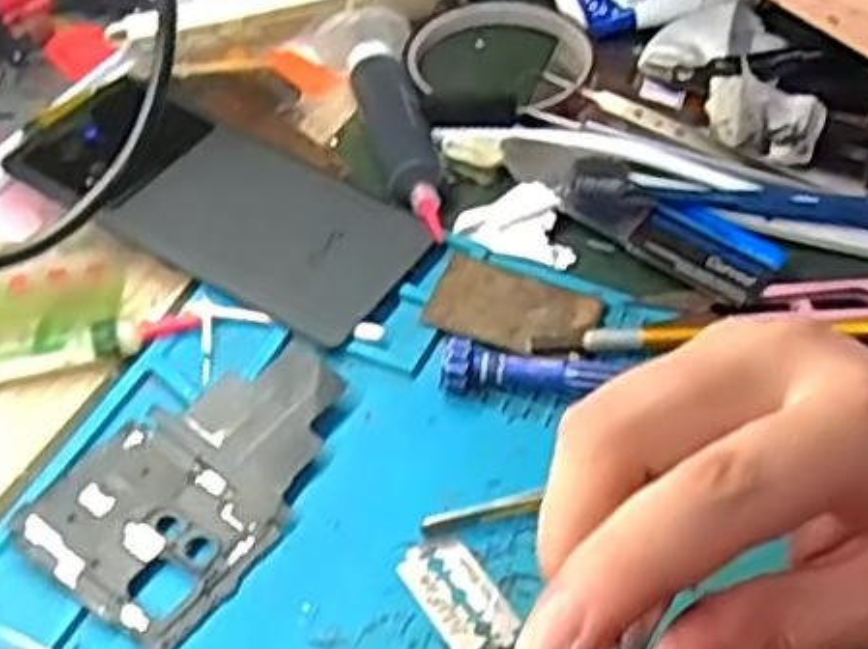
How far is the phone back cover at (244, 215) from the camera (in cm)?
43.7
